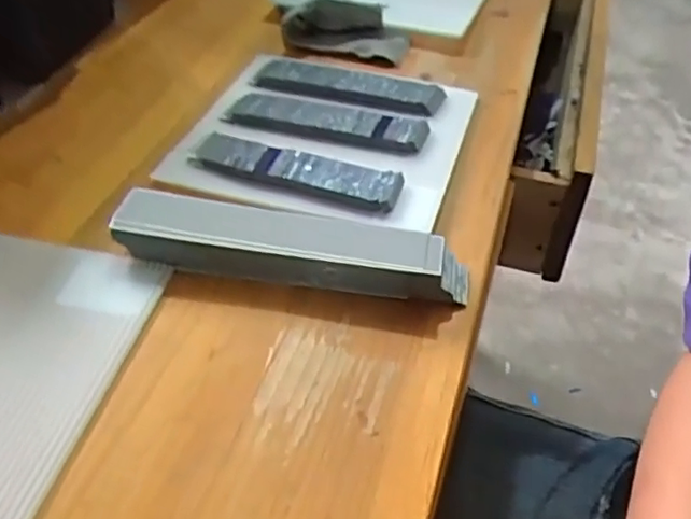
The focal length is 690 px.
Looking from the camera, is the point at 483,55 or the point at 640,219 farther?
the point at 640,219

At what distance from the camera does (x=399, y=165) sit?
393 mm

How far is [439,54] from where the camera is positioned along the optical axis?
0.507m

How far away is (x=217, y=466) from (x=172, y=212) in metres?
0.136

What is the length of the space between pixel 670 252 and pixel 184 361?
1.470 meters

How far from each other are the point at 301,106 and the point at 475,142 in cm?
11.1

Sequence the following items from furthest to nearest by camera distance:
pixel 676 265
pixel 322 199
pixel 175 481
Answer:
pixel 676 265 → pixel 322 199 → pixel 175 481

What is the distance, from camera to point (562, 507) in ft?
1.670

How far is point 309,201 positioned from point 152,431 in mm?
152

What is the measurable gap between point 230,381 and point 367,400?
0.057 m

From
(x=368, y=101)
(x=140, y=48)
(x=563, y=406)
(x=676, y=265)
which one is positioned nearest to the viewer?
(x=368, y=101)

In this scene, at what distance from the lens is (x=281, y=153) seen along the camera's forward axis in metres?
0.391

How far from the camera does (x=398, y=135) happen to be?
40.9 cm

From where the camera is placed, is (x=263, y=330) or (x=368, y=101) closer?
(x=263, y=330)

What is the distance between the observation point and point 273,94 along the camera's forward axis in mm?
443

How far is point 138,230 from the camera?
0.323m

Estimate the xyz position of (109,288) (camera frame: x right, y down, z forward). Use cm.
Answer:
(-11.1, 1.3, 32.1)

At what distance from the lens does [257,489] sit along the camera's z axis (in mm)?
254

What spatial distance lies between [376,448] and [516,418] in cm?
36.3

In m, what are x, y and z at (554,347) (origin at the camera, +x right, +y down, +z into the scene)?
(0.405, 0.170, 1.328)

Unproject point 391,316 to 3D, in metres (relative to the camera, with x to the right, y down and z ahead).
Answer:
(0.021, 0.026, 0.319)

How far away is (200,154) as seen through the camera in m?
0.391
